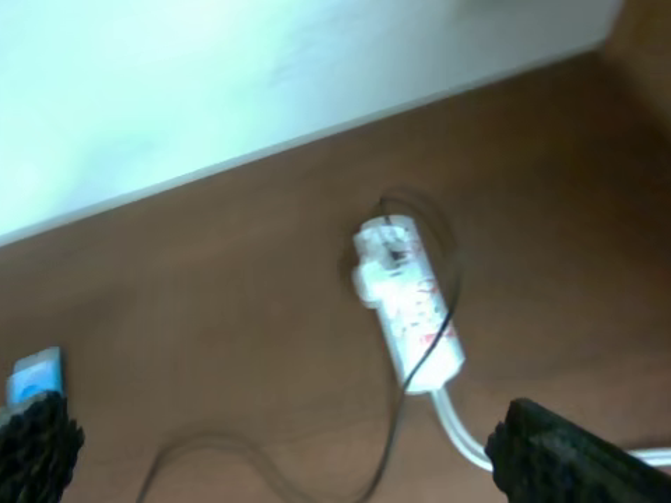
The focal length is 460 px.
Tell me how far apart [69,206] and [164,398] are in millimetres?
357

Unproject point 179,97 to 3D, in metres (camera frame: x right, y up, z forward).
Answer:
(-0.202, 0.200, 0.566)

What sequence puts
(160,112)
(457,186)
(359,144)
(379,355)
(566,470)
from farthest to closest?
(359,144), (457,186), (160,112), (379,355), (566,470)

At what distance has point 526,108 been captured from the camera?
2.228 feet

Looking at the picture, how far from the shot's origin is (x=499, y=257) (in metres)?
0.580

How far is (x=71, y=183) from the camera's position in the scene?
64.0cm

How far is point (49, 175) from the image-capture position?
61.1 cm

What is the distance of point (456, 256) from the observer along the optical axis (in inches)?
23.13

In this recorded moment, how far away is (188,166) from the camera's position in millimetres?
681

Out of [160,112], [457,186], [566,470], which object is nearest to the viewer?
[566,470]

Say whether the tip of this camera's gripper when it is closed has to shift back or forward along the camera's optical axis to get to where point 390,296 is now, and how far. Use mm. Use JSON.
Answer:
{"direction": "forward", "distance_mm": 444}

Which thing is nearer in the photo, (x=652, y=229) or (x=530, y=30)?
(x=652, y=229)

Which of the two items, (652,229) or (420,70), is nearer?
(652,229)

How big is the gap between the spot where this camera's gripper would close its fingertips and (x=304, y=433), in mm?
452

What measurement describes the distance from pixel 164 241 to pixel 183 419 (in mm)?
261

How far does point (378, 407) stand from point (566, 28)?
576 mm

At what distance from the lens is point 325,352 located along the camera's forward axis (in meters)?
0.550

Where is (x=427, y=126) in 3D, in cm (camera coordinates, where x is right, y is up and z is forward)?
(13.3, 18.5, 68.7)

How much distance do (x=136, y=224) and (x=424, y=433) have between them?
19.64 inches

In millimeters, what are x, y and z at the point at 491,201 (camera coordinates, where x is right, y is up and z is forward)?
(202, 65, 617)

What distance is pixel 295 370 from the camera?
544 mm

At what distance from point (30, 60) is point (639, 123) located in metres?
0.764

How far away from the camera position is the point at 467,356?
530 millimetres

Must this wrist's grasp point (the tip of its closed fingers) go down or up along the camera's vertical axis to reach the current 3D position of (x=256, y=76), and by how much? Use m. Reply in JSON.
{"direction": "up", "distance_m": 0.260}

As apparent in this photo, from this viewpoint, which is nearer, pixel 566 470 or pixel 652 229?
pixel 566 470

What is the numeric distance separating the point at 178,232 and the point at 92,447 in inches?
12.05

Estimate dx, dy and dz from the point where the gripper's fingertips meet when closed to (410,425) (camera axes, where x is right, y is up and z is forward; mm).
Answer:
(90, -155, 410)
